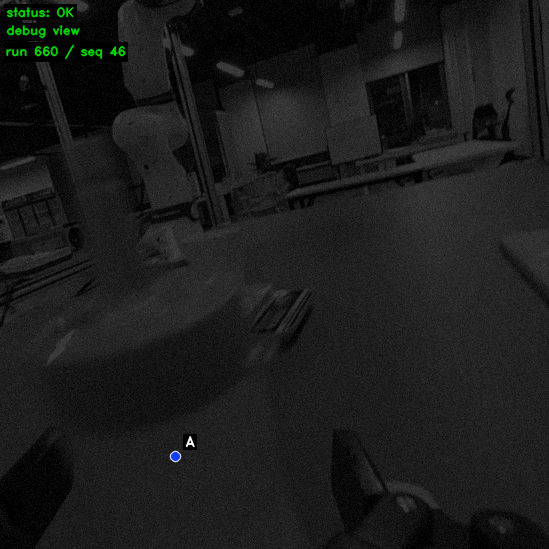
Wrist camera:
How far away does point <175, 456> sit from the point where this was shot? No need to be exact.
around 0.13m
